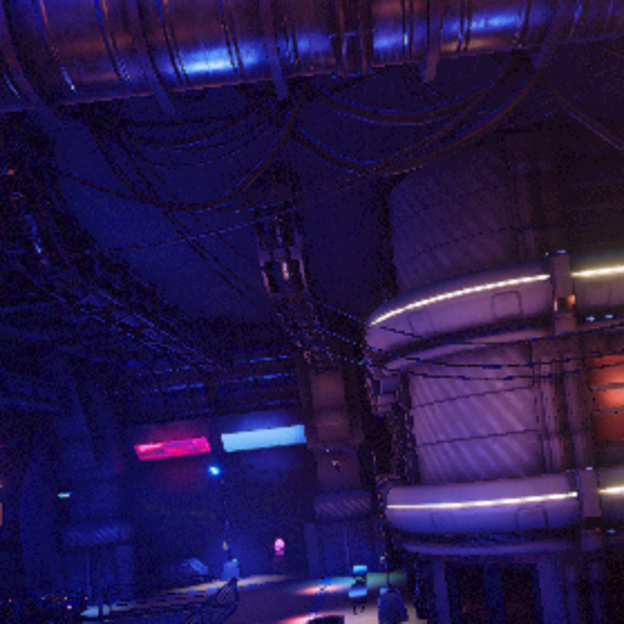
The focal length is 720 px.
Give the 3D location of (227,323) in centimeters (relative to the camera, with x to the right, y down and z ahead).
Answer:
(-373, 79, 3314)

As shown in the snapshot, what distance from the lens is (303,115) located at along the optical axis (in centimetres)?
1586

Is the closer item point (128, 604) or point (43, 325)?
point (43, 325)

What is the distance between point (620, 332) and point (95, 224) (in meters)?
13.9

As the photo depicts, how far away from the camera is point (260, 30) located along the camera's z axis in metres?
9.47

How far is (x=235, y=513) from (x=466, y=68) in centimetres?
2926

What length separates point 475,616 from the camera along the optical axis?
54.8ft

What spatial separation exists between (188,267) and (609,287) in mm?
14513

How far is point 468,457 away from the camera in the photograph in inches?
646

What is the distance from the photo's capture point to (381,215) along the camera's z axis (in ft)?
65.0

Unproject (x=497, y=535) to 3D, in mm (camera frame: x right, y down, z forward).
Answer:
(4193, 5056, 15205)

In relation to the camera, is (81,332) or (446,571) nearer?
(446,571)

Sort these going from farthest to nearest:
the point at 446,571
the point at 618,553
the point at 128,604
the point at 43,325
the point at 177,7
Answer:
the point at 128,604, the point at 43,325, the point at 446,571, the point at 618,553, the point at 177,7

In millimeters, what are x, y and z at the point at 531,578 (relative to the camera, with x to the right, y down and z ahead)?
(5147, 6241, 15588)

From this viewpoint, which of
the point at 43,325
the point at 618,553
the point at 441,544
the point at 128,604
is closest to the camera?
the point at 618,553

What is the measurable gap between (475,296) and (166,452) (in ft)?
88.9

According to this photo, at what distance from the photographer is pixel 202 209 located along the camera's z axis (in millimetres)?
10431

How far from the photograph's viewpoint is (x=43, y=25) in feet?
31.1

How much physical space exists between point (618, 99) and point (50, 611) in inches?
1044

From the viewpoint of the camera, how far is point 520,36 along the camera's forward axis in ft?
31.9

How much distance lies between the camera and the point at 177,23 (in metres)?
9.45

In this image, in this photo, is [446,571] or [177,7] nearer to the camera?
[177,7]

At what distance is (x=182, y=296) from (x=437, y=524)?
16160mm
